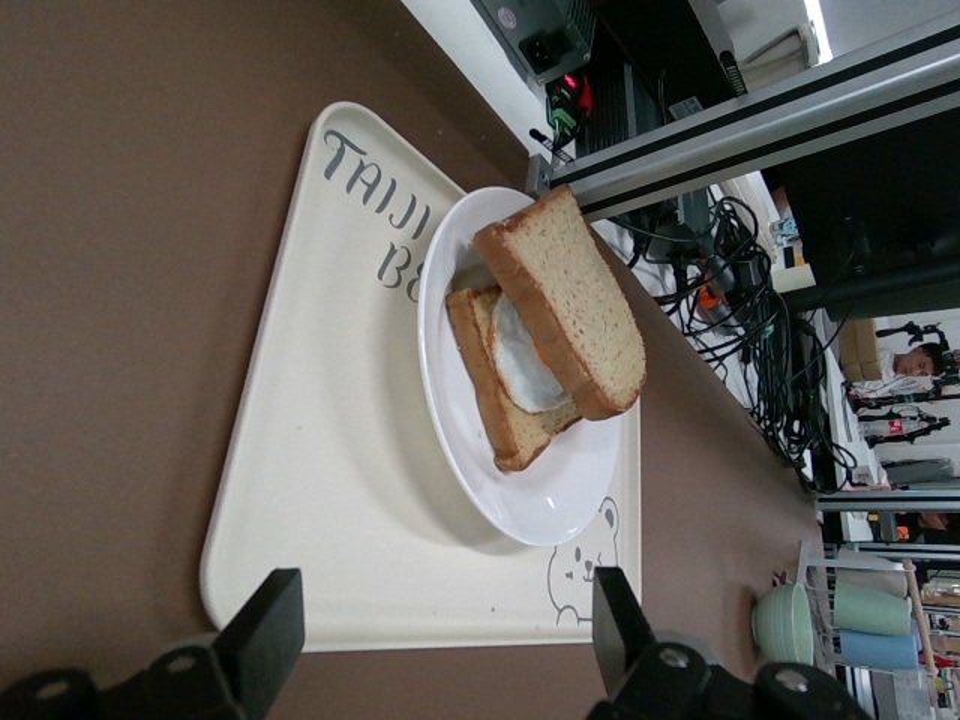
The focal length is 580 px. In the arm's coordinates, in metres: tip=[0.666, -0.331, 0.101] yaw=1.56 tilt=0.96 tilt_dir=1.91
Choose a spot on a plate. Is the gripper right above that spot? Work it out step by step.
Plate: at (545, 503)
Going straight down, the gripper lands at: (246, 560)
Error right in the picture ≈ 0.200 m
Error up in the picture ≈ 0.013 m
Picture right, in the arm's axes = (cos(yaw), sin(yaw)) = (cos(1.56), sin(1.56)) = (0.011, 1.000)
Picture up, in the arm's axes = (-sin(yaw), cos(yaw)) = (-1.000, 0.011)
Move = error right × picture right + error up × picture up = 0.200 × (0.011, 1.000) + 0.013 × (-1.000, 0.011) = (-0.011, 0.200) m
Goal = tip + move = (0.666, -0.331) + (-0.011, 0.200) = (0.655, -0.131) m
Length of the move = √((-0.011)² + 0.200²) = 0.200 m
Lined up (within 0.02 m)? 0.200 ≥ 0.02, so no
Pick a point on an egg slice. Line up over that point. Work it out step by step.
Egg slice: at (531, 386)
Going straight down, the gripper lands at: (246, 560)
Error right in the picture ≈ 0.173 m
Error up in the picture ≈ 0.086 m
Picture right, in the arm's axes = (cos(yaw), sin(yaw)) = (cos(1.56), sin(1.56)) = (0.011, 1.000)
Picture up, in the arm's axes = (-sin(yaw), cos(yaw)) = (-1.000, 0.011)
Move = error right × picture right + error up × picture up = 0.173 × (0.011, 1.000) + 0.086 × (-1.000, 0.011) = (-0.084, 0.174) m
Goal = tip + move = (0.666, -0.331) + (-0.084, 0.174) = (0.582, -0.157) m
Length of the move = √((-0.084)² + 0.174²) = 0.193 m
Lined up to begin with (within 0.02 m)? 0.193 ≥ 0.02, so no
